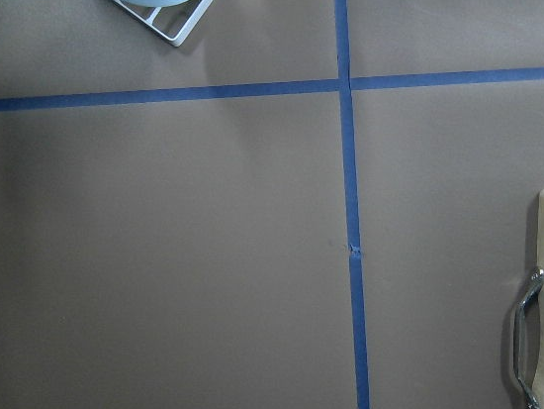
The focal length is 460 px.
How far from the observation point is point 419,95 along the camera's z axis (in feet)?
1.209

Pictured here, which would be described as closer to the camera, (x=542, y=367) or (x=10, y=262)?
(x=542, y=367)

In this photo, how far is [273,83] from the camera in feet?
1.222

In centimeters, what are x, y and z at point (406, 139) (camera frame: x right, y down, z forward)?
(10.8, -5.3, 36.8)

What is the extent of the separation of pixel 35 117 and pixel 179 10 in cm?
14.4

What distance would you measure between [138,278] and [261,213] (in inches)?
4.41

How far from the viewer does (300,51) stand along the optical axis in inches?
14.64

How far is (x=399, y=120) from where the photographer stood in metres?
0.369

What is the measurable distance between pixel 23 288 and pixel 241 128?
21.9cm

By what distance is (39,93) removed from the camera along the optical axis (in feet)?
1.241

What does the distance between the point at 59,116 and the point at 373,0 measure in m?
0.268

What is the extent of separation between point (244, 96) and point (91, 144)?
0.129 m

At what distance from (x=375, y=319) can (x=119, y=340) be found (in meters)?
0.207

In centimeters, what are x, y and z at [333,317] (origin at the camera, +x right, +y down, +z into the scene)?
(5.0, 9.1, 36.8)

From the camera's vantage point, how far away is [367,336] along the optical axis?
1.204ft

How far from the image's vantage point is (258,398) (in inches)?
14.54

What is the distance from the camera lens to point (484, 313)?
0.364m

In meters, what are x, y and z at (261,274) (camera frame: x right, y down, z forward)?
(-0.008, 0.057, 0.370)

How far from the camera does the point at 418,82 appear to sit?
36.9 cm
